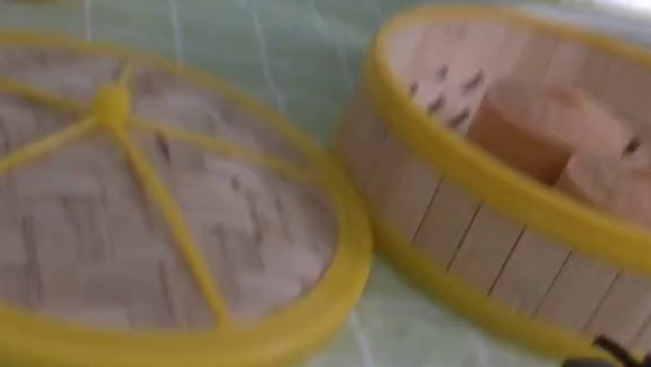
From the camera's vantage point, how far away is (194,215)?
0.355 metres

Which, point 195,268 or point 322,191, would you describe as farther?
point 322,191

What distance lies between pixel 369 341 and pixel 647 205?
111 mm

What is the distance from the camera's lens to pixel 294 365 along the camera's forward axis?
34.2 cm

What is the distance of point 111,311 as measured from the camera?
1.015 ft

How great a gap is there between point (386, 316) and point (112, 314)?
0.117 metres

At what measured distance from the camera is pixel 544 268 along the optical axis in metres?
0.382

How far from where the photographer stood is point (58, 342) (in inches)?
11.57

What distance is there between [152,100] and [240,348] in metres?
0.128

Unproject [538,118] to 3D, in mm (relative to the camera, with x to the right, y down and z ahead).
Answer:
(85, -26, 428)

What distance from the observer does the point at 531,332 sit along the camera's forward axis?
395 mm

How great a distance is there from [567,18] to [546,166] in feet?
0.665

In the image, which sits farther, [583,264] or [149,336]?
[583,264]

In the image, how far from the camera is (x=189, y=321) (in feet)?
1.045

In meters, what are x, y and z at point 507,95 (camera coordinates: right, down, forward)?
(0.076, -0.037, 0.442)

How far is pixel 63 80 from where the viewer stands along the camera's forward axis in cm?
39.5

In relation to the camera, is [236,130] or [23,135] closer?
[23,135]

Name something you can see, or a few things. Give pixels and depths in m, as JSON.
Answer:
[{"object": "basket", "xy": [489, 249], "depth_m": 0.388}, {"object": "lid", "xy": [67, 226], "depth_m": 0.327}]
